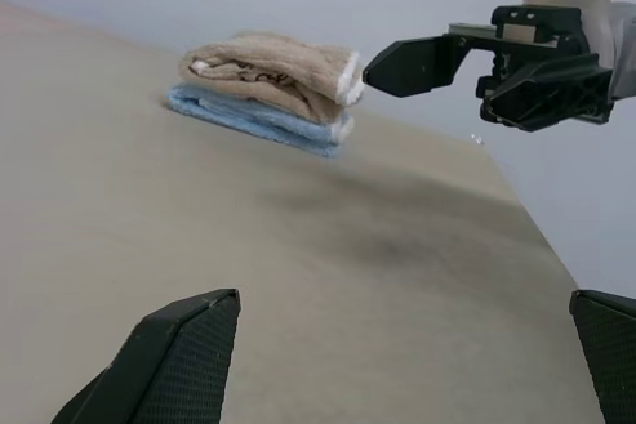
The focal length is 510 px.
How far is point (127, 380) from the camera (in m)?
0.066
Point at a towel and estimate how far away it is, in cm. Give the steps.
Location: (247, 115)
Edges: (170, 105), (346, 136)
Span in pixels = √((346 − 170)² + (136 − 105)²) = 179 px
Physical span ≈ 16.3 cm
Distance = focal length × physical span / span in pixels = 510 × 16.3 / 179 = 46.4 cm
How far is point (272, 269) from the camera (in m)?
0.262
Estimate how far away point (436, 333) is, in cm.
25.8
